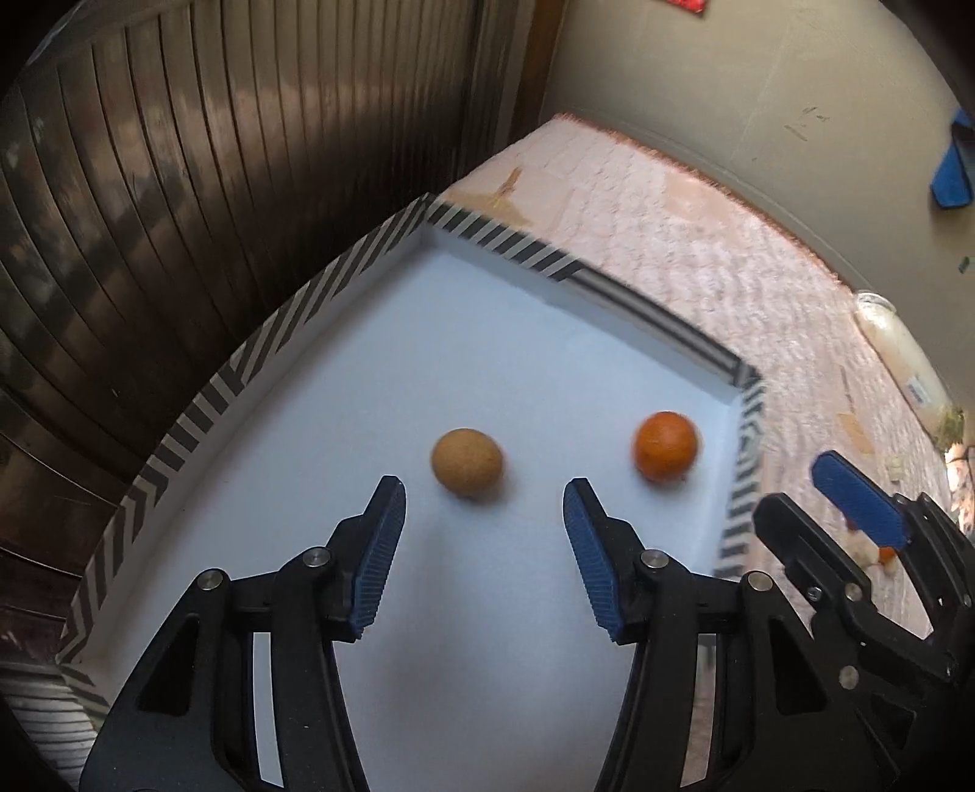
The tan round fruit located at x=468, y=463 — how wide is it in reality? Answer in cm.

2.7

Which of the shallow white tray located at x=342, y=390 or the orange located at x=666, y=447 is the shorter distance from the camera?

orange

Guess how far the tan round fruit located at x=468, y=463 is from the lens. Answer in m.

0.137

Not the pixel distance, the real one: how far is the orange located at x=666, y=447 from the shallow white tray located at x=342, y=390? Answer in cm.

14.8

